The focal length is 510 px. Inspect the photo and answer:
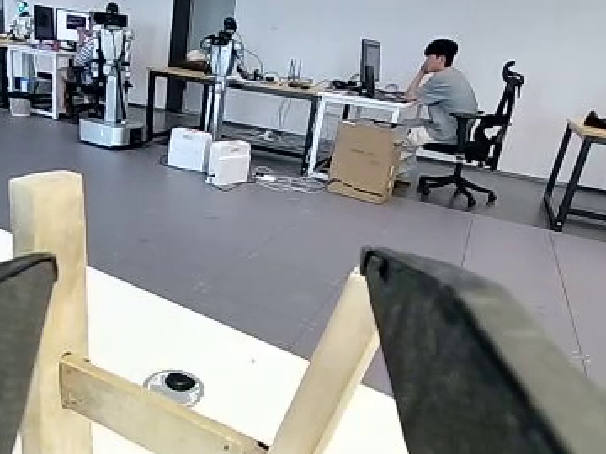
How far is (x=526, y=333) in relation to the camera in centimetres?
7.1

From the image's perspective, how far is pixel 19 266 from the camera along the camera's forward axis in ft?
0.266

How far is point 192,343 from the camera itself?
49.0 cm

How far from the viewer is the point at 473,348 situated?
0.071 metres

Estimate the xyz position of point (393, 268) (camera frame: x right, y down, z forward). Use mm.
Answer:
(16, 7, 94)

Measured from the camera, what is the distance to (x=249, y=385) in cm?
44.6

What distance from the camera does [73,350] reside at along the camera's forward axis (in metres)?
0.204

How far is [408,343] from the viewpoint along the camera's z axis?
0.086 meters

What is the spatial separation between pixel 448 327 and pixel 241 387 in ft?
1.289

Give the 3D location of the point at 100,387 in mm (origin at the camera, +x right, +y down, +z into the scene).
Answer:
(-81, 65, 198)

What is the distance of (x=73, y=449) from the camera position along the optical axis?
0.220 metres

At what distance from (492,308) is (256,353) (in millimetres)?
440

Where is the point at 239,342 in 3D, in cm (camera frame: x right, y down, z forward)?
(-6.4, 11.5, 51.0)

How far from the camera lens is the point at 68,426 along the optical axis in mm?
215

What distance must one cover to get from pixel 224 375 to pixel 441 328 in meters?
0.404
